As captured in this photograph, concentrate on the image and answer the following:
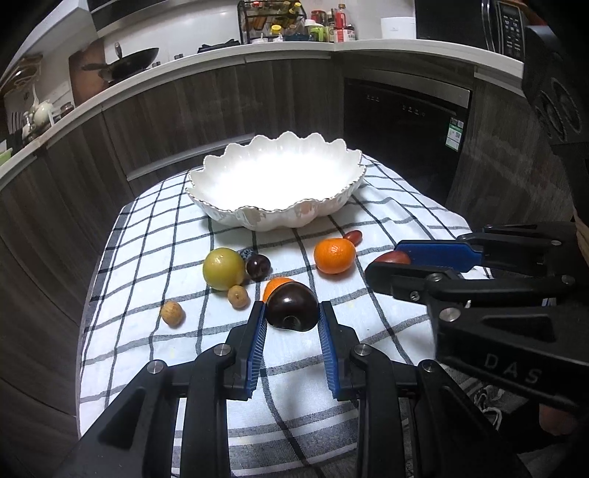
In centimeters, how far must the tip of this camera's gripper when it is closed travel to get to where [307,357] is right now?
8.4

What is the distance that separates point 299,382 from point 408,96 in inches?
29.05

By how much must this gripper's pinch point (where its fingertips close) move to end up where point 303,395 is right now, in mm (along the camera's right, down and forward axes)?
(10, 86, 30)

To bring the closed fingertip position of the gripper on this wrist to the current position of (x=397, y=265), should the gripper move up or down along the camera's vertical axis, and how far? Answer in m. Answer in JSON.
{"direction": "up", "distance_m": 0.027}

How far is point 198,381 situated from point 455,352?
0.076 m

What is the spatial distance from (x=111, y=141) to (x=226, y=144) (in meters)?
0.495

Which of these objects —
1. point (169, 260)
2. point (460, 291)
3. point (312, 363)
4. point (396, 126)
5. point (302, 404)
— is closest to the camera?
point (460, 291)

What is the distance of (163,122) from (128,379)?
0.854 metres

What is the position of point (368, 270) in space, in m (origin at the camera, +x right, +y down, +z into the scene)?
(0.043, 0.011, 0.124)

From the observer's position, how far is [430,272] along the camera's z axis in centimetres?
8.8

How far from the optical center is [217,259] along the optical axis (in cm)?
22.5

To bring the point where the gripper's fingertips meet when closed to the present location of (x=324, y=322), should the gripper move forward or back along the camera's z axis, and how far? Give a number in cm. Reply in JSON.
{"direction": "back", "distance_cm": 2.9}

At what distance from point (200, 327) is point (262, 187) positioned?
0.868 ft

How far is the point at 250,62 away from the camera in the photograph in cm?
61.7

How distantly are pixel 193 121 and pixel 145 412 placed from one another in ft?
3.015

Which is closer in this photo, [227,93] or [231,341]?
[231,341]

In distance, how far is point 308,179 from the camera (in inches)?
15.82

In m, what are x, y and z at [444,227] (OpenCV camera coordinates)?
(0.229, -0.035, 0.283)

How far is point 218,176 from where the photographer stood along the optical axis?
0.387m

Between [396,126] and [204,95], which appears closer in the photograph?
[396,126]

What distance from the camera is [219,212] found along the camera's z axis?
261 mm

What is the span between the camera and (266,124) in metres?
0.826

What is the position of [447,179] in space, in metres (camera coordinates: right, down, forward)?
(0.435, -0.196, 0.502)

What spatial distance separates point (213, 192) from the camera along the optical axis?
36.3 centimetres

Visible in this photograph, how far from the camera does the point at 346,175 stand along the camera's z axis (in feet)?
1.151

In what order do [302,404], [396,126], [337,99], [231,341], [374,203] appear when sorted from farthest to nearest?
[337,99] → [396,126] → [374,203] → [302,404] → [231,341]

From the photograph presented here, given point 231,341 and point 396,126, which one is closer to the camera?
point 231,341
